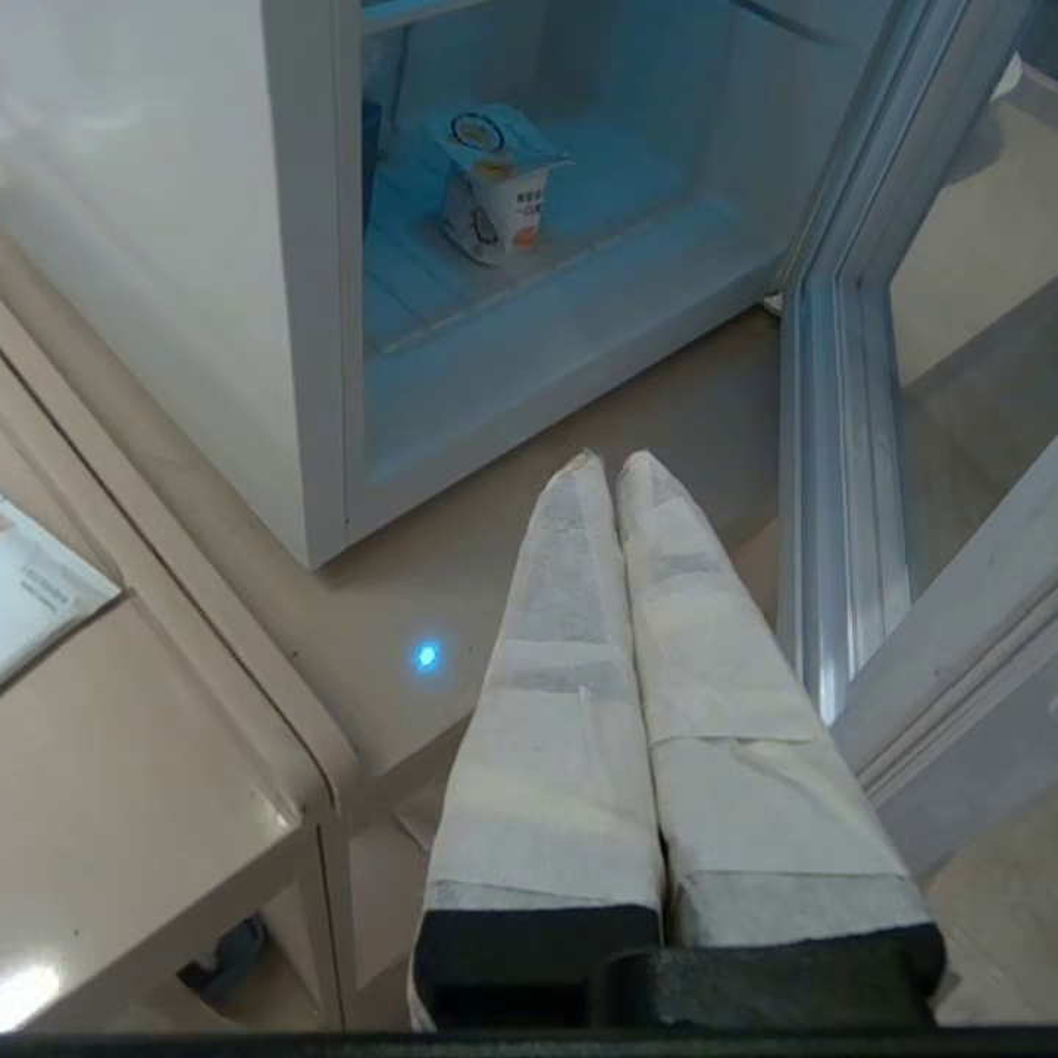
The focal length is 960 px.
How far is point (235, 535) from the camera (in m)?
0.461
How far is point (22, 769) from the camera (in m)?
0.382
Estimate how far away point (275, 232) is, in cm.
28.6
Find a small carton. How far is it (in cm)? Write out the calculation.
Pixel: (500, 152)
Opposite edges: (457, 244), (517, 112)
Apparent size = √((517 − 457)² + (244 − 112)²) = 145 px
Real size ≈ 7.4 cm
Distance = focal length × real size / apparent size = 960 × 7.4 / 145 = 49.0 cm
